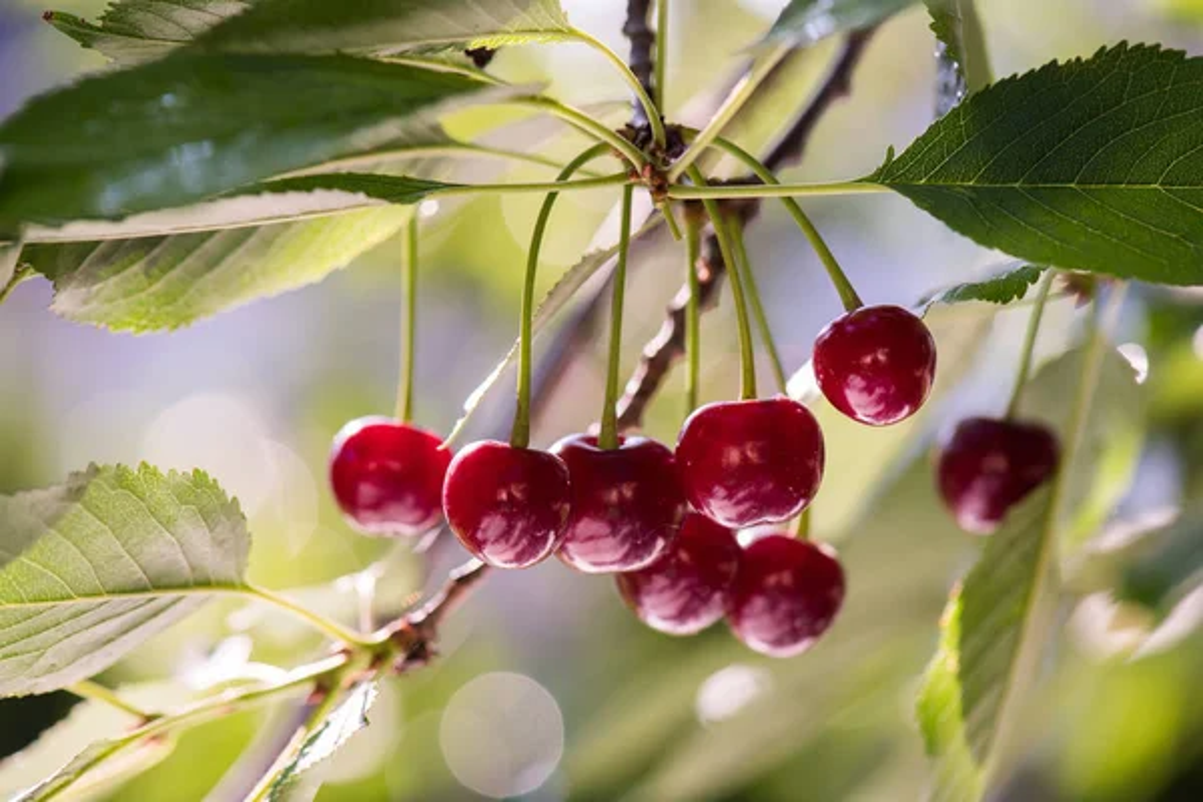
Q: distance camera the cluster of cherries near (692, 494)
a. 28.4 centimeters
b. 80.4 centimeters
c. 47.8 centimeters
A: a
Q: Which one is deeper in the image, the cherry tree branch near (710, 249) or the dark red cherry near (750, 460)?
a. the dark red cherry
b. the cherry tree branch
A: b
Q: Depth to the cherry stem near (530, 307), please.
a. 28.0 centimeters
b. 60.1 centimeters
A: a
Q: What's the camera depth reading for the green leaf near (203, 269)?
a. 62.4 centimeters
b. 30.6 centimeters
c. 15.0 centimeters
A: b
